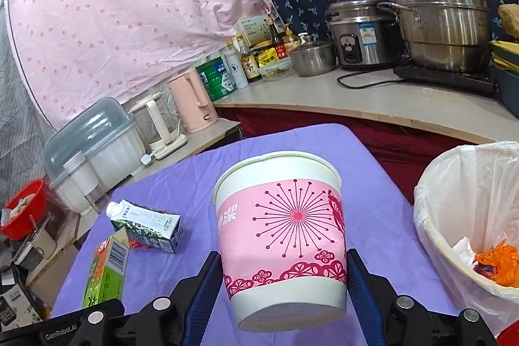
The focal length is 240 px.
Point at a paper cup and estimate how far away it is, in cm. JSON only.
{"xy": [281, 226], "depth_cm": 10.7}
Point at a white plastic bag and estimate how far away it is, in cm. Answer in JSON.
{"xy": [491, 193], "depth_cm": 28.5}
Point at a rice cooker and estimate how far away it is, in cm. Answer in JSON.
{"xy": [365, 33], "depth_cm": 60.7}
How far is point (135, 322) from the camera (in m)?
0.061
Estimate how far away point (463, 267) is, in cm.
17.0
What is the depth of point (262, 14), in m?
1.057
